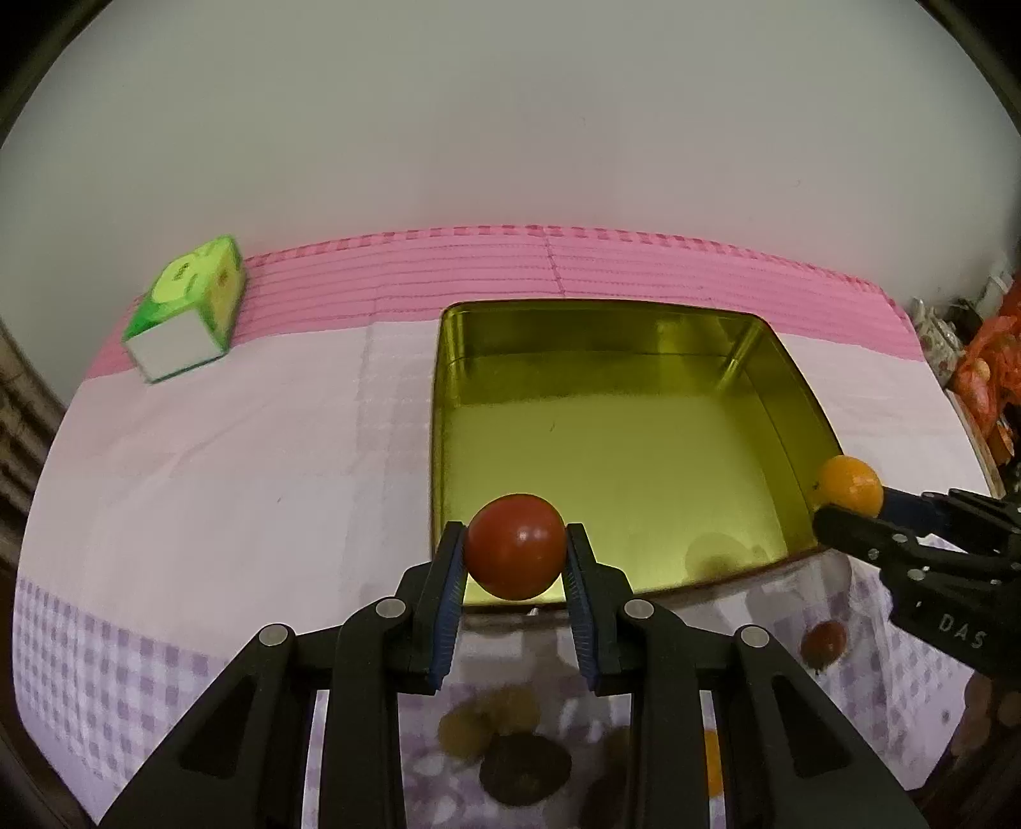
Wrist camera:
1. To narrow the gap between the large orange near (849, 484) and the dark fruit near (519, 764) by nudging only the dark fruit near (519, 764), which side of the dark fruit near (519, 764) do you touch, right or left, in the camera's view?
Left.
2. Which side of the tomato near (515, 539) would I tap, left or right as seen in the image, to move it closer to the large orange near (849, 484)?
Left.
